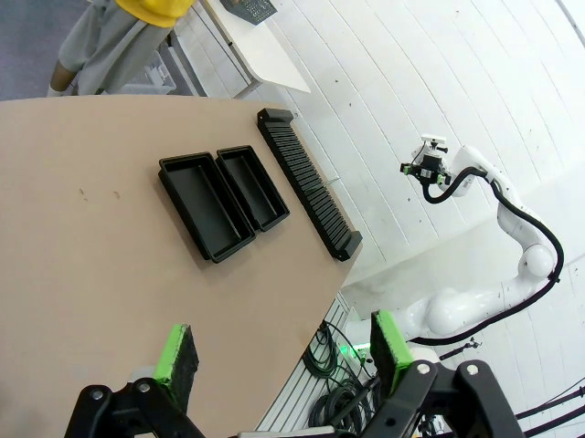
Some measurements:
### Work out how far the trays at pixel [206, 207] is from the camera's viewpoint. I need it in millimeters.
Looks like 583 mm.

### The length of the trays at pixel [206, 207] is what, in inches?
That's around 7.5 in.

